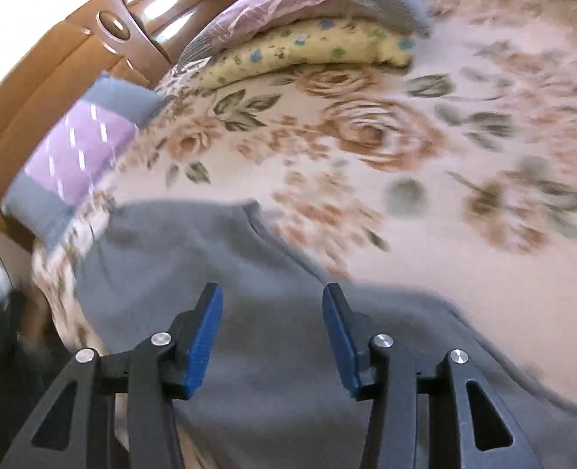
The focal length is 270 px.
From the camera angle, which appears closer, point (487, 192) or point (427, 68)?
point (487, 192)

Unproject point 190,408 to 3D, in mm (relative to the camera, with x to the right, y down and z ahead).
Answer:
(-87, 163, 196)

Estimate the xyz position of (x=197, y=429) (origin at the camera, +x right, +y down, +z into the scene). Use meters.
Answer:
(-0.079, 0.179, 0.184)

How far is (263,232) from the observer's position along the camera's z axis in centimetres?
27.1

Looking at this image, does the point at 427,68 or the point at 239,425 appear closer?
the point at 239,425

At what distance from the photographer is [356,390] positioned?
0.058 metres

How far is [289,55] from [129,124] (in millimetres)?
548

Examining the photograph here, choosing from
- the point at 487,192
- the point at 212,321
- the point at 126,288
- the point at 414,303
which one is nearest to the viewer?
the point at 212,321

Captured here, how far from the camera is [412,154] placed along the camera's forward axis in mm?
265

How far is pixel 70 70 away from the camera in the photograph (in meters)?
0.570

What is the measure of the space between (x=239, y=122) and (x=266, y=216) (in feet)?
0.762

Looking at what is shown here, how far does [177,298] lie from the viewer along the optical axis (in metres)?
0.269

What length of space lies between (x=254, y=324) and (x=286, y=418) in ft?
0.284

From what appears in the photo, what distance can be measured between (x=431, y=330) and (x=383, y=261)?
0.295ft

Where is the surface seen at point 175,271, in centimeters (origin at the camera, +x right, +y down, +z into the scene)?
(-13.1, 4.4, 28.9)

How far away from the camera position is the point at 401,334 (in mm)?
146

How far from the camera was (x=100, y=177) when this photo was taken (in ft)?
2.032

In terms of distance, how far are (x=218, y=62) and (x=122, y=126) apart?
1.224ft

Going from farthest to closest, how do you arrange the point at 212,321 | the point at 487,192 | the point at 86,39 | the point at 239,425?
1. the point at 86,39
2. the point at 487,192
3. the point at 239,425
4. the point at 212,321

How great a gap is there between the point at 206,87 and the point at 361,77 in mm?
406

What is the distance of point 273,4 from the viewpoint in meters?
0.352

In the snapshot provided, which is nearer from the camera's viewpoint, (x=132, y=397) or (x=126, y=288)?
(x=132, y=397)

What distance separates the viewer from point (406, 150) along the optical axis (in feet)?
0.887
